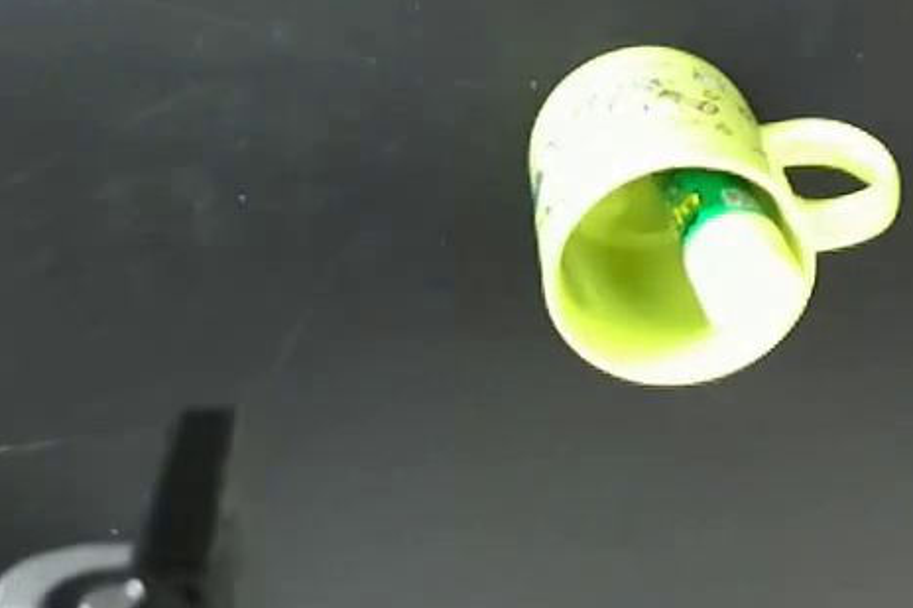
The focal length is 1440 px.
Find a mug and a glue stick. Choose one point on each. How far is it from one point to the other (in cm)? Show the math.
Mug: at (636, 109), depth ≈ 48.3 cm
Glue stick: at (748, 268), depth ≈ 44.5 cm
Offset across the image ≈ 6.1 cm
Depth offset = 48.3 − 44.5 = 3.8 cm
Total distance = √(offset across the image² + depth offset²) = √(6.1² + 3.8²) = 7.2 cm
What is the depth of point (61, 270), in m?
0.584
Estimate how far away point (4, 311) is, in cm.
59.5
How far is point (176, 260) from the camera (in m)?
0.580
